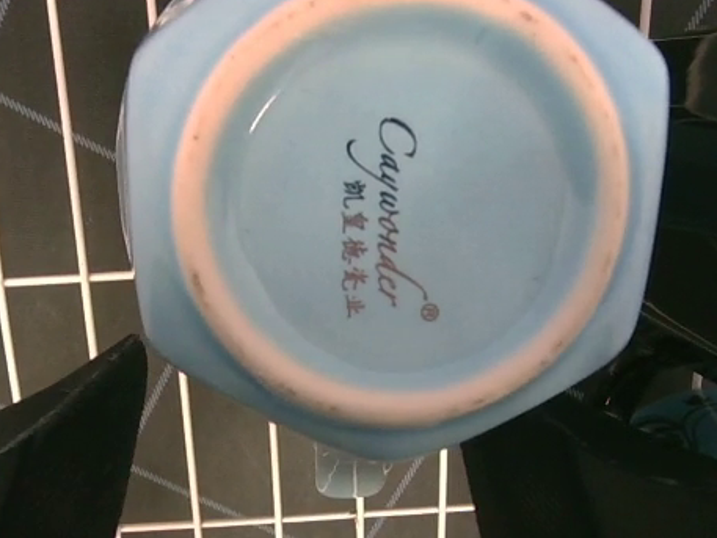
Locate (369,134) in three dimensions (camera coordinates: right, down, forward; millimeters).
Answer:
(1, -15, 70)

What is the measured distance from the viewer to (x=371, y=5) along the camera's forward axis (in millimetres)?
66

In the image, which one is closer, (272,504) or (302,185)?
(302,185)

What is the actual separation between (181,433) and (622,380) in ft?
0.512

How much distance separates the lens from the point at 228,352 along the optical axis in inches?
2.92

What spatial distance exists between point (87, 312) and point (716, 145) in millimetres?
196

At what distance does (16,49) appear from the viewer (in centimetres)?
19.8

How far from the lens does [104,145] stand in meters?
0.207

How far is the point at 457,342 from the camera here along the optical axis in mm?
76

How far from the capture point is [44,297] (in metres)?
0.215

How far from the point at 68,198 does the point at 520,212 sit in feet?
0.598

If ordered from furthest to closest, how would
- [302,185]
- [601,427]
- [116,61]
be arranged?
1. [116,61]
2. [601,427]
3. [302,185]

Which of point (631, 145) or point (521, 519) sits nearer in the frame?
point (631, 145)

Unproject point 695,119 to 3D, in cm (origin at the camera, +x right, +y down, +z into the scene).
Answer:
(5.9, -2.6, 11.3)

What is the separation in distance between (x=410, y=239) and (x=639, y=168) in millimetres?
28

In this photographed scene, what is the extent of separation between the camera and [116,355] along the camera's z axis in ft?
0.427

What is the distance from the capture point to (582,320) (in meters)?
0.077

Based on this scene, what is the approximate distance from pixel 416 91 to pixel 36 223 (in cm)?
18.5

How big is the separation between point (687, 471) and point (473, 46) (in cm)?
5.8

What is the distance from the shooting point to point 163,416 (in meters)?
0.230

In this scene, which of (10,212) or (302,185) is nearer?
(302,185)

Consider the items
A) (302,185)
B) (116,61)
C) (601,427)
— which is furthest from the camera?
(116,61)

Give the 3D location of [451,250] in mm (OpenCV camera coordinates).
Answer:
(11, -2, 74)
